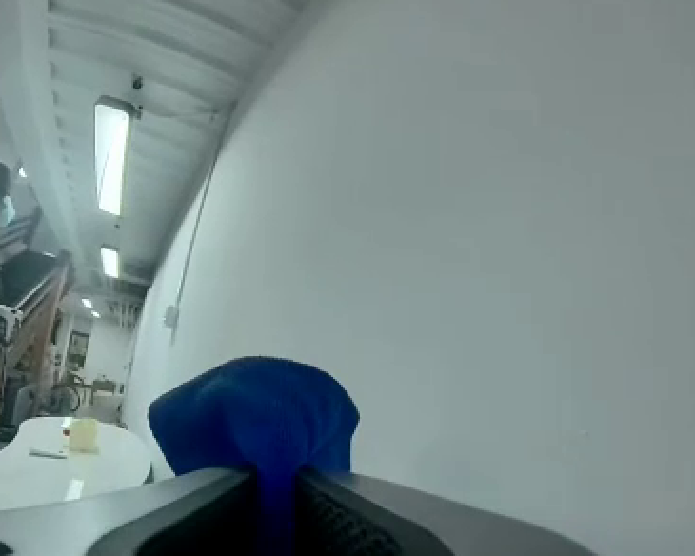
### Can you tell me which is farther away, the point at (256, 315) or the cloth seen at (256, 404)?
That would be the point at (256, 315).

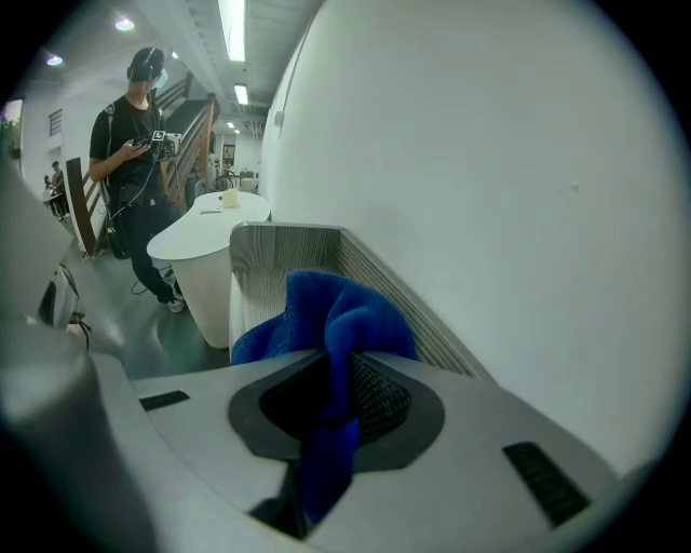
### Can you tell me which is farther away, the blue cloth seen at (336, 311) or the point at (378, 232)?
That would be the point at (378, 232).

